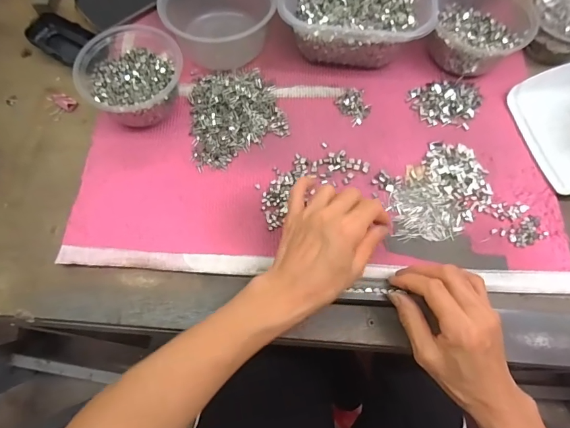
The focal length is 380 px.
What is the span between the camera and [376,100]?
0.47 meters

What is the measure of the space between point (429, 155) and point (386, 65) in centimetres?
13.3

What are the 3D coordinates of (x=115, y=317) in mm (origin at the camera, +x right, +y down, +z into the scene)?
(-172, 105, 372)

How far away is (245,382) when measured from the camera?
1.716 feet

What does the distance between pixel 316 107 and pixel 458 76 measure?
0.588ft

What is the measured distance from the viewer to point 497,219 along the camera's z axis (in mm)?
414

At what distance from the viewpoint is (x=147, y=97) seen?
42.4cm

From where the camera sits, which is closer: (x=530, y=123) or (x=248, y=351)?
(x=248, y=351)

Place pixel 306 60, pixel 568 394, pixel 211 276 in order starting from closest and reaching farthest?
pixel 211 276 < pixel 306 60 < pixel 568 394

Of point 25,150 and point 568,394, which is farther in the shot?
point 568,394

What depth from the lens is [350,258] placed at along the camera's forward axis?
323mm

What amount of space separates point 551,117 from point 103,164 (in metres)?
0.52

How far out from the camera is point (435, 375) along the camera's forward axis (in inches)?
12.65

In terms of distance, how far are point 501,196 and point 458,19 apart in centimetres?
23.0

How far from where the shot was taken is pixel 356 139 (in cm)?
44.9

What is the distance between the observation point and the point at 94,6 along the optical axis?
511mm

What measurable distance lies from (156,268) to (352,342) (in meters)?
0.21

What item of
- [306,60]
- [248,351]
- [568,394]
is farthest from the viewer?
[568,394]

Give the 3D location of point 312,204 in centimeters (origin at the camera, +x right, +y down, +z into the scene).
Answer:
(2.5, -0.8, 35.3)

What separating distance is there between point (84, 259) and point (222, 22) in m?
0.33

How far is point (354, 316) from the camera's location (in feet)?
1.27

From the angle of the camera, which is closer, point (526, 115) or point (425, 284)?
point (425, 284)

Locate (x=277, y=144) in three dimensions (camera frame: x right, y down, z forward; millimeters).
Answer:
(-9, -80, 445)
